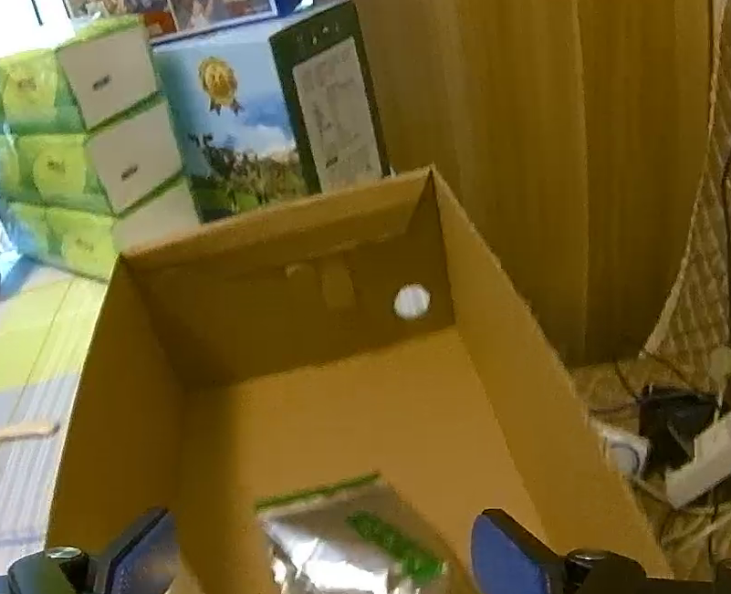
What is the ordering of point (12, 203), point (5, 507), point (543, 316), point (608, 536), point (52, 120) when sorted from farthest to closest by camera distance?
point (543, 316)
point (12, 203)
point (52, 120)
point (5, 507)
point (608, 536)

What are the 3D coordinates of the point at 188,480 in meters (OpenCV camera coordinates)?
(-0.114, 0.118, 0.422)

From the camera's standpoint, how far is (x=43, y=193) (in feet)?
2.060

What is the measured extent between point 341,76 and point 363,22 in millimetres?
133

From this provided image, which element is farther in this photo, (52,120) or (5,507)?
(52,120)

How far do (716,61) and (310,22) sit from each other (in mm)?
463

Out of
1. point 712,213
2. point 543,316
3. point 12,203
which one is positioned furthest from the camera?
point 543,316

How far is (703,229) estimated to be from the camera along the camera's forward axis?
77.5cm

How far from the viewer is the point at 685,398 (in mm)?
762

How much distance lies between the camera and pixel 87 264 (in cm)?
65.1

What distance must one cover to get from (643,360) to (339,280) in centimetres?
59.0

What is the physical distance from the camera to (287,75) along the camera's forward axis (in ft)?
1.811

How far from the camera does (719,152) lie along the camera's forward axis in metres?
0.714

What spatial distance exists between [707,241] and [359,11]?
490 mm

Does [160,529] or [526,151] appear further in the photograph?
[526,151]

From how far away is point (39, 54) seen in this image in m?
0.502

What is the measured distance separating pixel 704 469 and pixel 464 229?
0.458m

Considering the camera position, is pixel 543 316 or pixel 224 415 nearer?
pixel 224 415

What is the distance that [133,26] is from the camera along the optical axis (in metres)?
0.545

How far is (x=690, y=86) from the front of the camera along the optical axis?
80.5 cm

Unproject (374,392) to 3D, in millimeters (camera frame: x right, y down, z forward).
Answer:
(6, 64, 462)

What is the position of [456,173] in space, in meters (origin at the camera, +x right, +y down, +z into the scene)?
(0.110, -0.149, 0.818)
